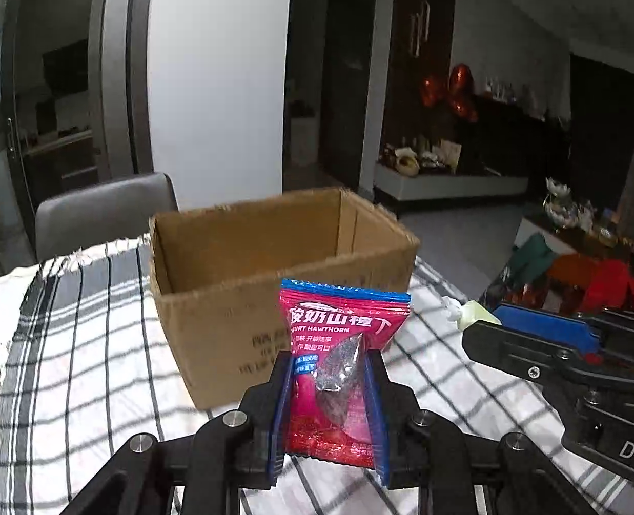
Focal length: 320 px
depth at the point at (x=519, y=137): 2.78 m
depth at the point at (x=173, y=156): 1.22 m
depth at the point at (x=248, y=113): 1.26 m
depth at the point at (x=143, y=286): 0.45 m
